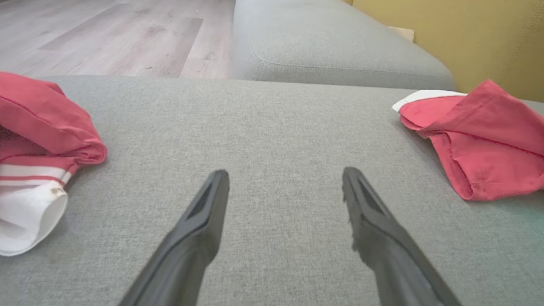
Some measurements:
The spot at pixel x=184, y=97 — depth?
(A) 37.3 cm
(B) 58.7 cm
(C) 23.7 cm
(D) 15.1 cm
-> A
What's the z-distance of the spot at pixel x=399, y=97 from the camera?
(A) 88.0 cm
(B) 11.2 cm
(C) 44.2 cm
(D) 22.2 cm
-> C
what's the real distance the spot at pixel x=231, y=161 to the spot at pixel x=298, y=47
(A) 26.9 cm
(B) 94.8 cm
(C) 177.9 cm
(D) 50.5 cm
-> D
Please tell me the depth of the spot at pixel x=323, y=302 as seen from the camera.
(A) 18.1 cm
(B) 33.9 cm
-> A
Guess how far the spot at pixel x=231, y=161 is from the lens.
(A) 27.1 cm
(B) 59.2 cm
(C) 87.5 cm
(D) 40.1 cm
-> A
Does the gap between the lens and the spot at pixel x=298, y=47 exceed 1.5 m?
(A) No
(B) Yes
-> A
